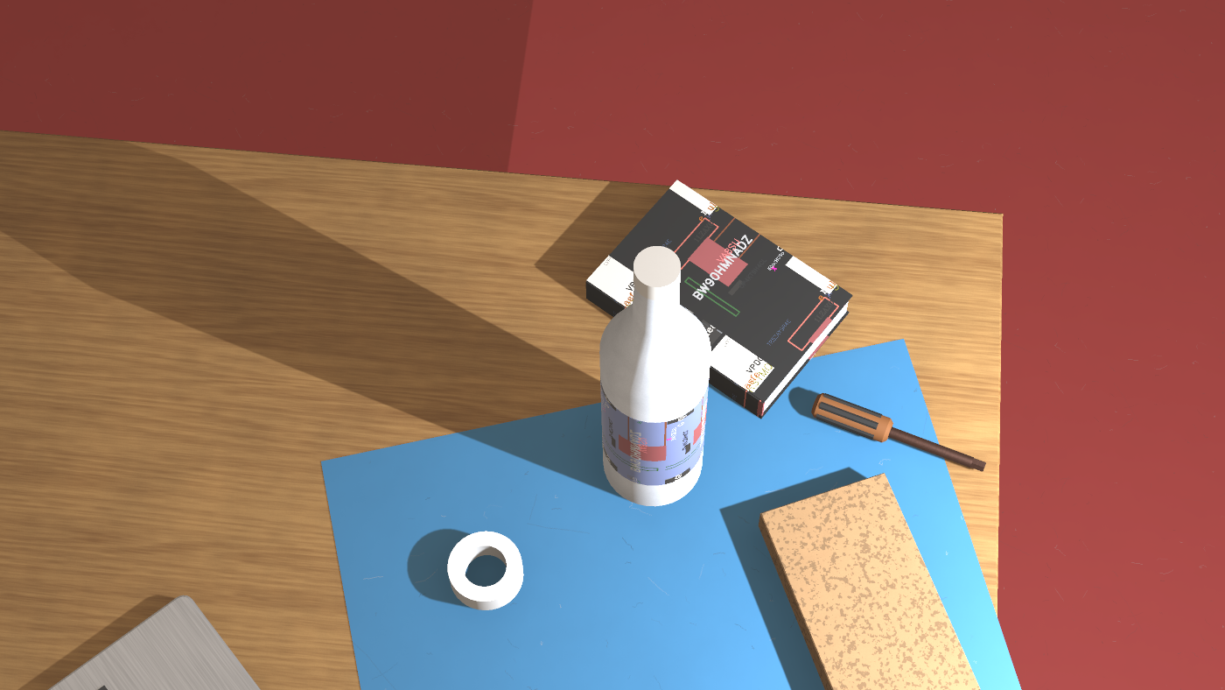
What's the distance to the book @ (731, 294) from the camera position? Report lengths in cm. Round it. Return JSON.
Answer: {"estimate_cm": 153}
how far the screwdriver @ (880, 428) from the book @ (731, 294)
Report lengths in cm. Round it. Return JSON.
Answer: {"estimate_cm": 16}
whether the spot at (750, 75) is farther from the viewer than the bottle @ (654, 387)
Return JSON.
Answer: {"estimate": true}
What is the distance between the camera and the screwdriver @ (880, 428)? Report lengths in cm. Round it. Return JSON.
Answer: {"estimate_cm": 149}
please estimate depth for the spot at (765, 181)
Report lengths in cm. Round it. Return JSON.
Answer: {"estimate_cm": 259}
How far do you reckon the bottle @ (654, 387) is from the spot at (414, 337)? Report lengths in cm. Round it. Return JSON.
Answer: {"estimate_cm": 31}
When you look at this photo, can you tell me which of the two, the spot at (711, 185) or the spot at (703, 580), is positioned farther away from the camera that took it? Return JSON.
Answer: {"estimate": "spot at (711, 185)"}
